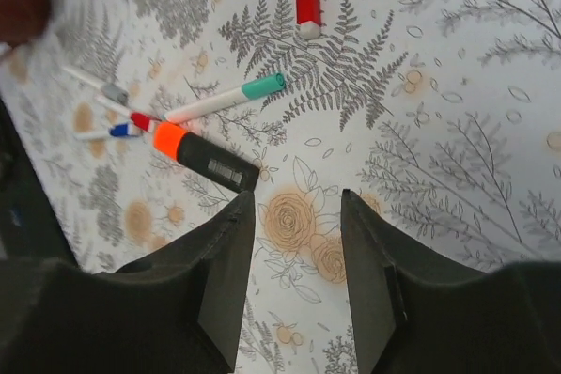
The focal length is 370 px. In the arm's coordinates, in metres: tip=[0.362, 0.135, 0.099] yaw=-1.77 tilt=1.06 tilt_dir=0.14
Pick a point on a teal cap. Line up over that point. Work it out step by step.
Teal cap: pixel (259, 87)
Going straight down, the gripper lands at: (371, 195)
Offset right in the picture ≈ -0.078 m
Offset up in the picture ≈ 0.074 m
Picture right, in the arm's axes = (cos(yaw), sin(yaw)) = (cos(-1.77), sin(-1.77)) = (-0.198, -0.980)
Picture up, in the arm's axes = (-sin(yaw), cos(yaw)) = (0.980, -0.198)
Move = offset right * picture right + offset up * picture up = -0.078 * (-0.198, -0.980) + 0.074 * (0.980, -0.198) = (0.088, 0.062) m
Target = tip + move = (0.362, 0.135) + (0.088, 0.062) = (0.450, 0.197) m
Distance to move = sqrt(0.088^2 + 0.062^2) = 0.108 m
Lined up before moving (within 0.02 m)? 0.108 >= 0.02, so no
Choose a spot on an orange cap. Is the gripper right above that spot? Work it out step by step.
Orange cap: pixel (167, 134)
Going straight down, the gripper lands at: (371, 195)
Offset right in the picture ≈ -0.168 m
Offset up in the picture ≈ 0.047 m
Picture right, in the arm's axes = (cos(yaw), sin(yaw)) = (cos(-1.77), sin(-1.77)) = (-0.198, -0.980)
Picture up, in the arm's axes = (-sin(yaw), cos(yaw)) = (0.980, -0.198)
Move = offset right * picture right + offset up * picture up = -0.168 * (-0.198, -0.980) + 0.047 * (0.980, -0.198) = (0.079, 0.155) m
Target = tip + move = (0.362, 0.135) + (0.079, 0.155) = (0.441, 0.290) m
Distance to move = sqrt(0.079^2 + 0.155^2) = 0.174 m
Lined up (within 0.02 m)? 0.174 >= 0.02, so no
